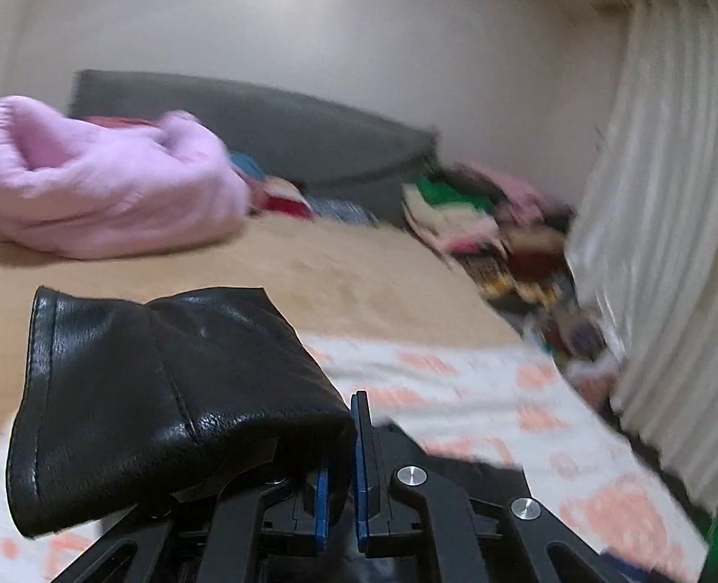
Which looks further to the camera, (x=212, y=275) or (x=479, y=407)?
(x=212, y=275)

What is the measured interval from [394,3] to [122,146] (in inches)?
78.19

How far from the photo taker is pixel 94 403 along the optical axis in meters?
0.064

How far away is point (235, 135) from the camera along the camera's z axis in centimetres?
173.4

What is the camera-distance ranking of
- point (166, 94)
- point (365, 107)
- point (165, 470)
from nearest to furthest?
point (165, 470) → point (166, 94) → point (365, 107)

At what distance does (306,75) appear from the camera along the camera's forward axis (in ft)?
6.097

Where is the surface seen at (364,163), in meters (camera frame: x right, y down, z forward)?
(0.035, -0.716, 1.965)

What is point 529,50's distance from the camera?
2104 millimetres

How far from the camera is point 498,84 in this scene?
215.2 centimetres

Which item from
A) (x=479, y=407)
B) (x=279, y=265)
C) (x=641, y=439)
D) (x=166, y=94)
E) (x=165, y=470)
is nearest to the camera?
(x=165, y=470)

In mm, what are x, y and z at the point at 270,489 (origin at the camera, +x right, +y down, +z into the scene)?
(-19, 43, 69)

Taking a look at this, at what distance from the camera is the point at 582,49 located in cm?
198.9

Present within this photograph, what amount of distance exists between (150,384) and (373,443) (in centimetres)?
5.7

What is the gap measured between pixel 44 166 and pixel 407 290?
112.8 centimetres

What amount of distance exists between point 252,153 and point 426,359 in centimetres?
152.0

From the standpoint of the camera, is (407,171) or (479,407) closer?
(479,407)

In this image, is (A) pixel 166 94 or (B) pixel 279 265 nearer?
(B) pixel 279 265

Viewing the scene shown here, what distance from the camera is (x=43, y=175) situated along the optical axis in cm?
54.7

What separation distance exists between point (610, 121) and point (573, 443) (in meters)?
2.022

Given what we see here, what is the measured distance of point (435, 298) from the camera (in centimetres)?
113.2

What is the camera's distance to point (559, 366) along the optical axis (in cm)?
148.4

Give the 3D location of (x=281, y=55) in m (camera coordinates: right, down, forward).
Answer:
(-0.427, -1.377, 1.775)

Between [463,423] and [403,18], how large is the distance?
2338mm
